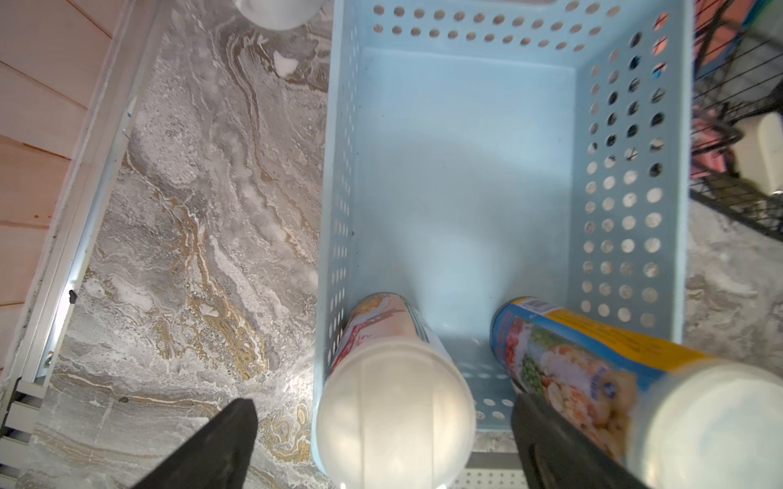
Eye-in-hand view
Measured at the fingertips, my distance to the basket at pixel x=507, y=165 is 215 millimetres.
